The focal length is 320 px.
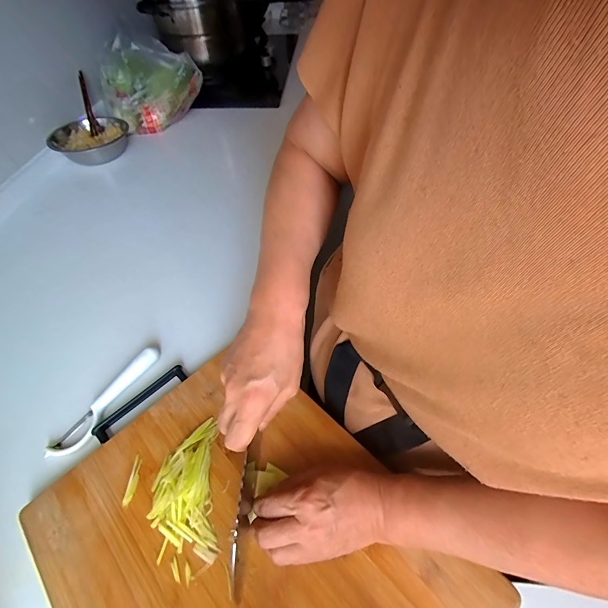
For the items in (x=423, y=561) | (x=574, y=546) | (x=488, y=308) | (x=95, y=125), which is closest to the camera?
(x=488, y=308)

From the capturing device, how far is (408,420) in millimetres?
303

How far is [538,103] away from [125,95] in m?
1.024

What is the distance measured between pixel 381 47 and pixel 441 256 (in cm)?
12.7

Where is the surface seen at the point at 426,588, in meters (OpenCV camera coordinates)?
(0.107, 0.248, 0.283)

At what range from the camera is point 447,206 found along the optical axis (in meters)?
0.168

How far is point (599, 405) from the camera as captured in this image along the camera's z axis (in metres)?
0.147

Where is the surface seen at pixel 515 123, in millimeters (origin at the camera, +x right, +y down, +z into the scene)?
(85, -72, 129)

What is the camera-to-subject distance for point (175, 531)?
30.8 cm

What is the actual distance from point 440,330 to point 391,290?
0.040 meters

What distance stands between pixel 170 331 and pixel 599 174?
1.182 metres

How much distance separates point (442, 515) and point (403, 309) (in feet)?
0.575

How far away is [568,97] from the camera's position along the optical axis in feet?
0.375

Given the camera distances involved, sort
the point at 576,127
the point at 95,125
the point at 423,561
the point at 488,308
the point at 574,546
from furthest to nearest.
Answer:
the point at 95,125, the point at 423,561, the point at 574,546, the point at 488,308, the point at 576,127

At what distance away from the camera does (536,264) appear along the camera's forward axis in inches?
5.74

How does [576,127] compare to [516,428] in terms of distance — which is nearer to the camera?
[576,127]

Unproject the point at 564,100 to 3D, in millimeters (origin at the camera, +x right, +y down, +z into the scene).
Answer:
(93, -73, 115)

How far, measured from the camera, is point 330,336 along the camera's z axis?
1.247 ft

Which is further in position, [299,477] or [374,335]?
[299,477]

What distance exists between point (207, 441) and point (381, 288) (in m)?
0.264

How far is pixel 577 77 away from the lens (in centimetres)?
11.1

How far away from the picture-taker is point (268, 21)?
1571 millimetres

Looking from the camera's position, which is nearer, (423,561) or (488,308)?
(488,308)
